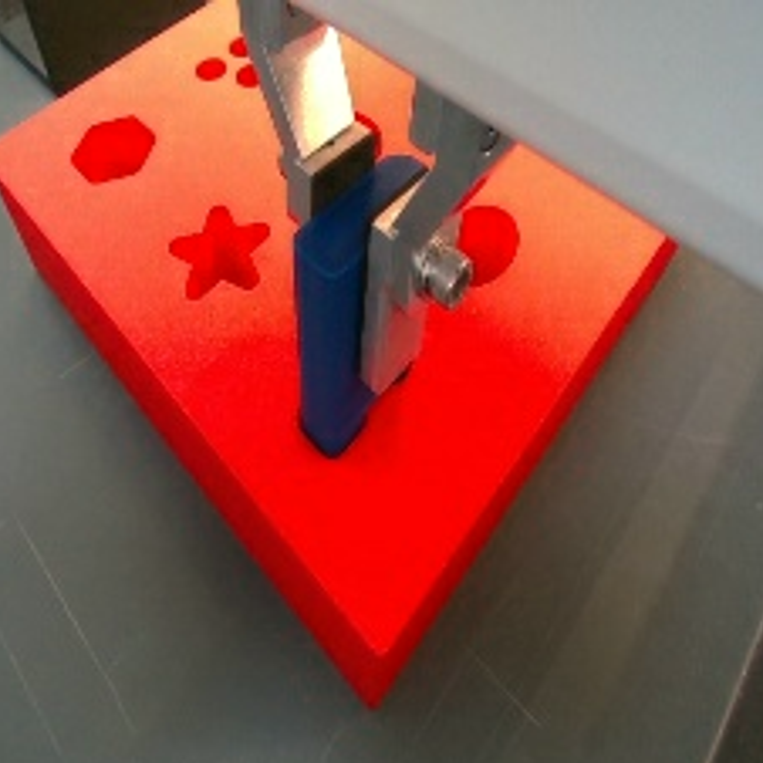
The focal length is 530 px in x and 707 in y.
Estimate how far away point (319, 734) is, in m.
0.170
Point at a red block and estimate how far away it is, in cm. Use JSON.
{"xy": [160, 265], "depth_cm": 19.1}
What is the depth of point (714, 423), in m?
0.215
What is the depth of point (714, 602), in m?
0.185
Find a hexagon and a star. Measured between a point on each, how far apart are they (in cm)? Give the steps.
Hexagon: pixel (119, 150), depth ≈ 23.6 cm
Star: pixel (224, 251), depth ≈ 21.1 cm
Offset across the image ≈ 6.6 cm
Depth offset = 23.6 − 21.1 = 2.5 cm
Total distance = √(offset across the image² + depth offset²) = √(6.6² + 2.5²) = 7.1 cm
